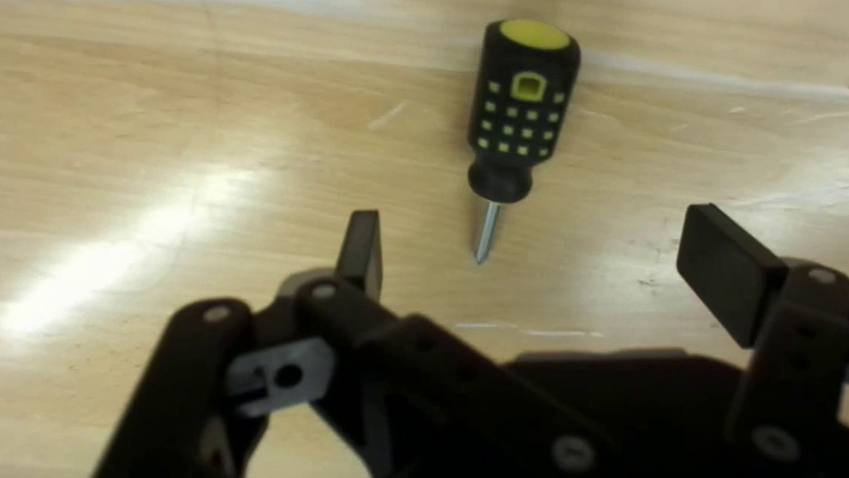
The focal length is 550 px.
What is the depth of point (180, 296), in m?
0.260
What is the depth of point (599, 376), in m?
0.090
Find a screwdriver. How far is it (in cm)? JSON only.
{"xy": [531, 51], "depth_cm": 16.2}
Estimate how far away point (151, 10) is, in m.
0.195
